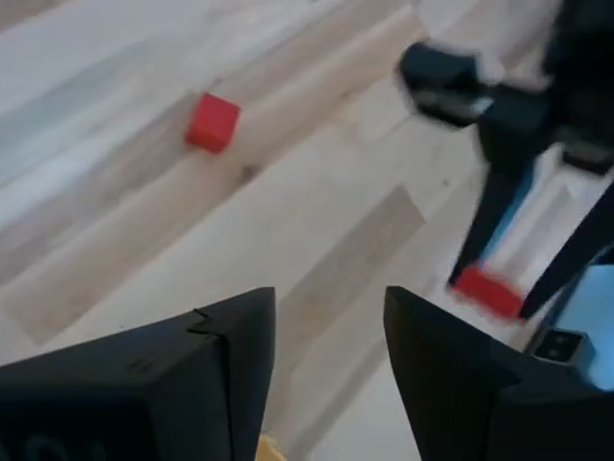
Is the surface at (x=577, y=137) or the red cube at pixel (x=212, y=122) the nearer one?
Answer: surface at (x=577, y=137)
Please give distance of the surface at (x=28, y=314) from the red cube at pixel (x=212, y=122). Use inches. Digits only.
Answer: 6.9
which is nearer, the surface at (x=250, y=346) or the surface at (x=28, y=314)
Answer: surface at (x=250, y=346)
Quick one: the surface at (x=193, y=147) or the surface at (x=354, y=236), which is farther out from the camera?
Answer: surface at (x=354, y=236)
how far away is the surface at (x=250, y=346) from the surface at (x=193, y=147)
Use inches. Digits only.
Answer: 10.4
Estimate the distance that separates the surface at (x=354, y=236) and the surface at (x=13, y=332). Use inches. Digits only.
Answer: 10.4
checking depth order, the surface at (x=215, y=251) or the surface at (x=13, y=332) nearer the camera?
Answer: surface at (x=13, y=332)
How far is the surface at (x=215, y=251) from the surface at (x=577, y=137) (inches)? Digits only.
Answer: 9.3
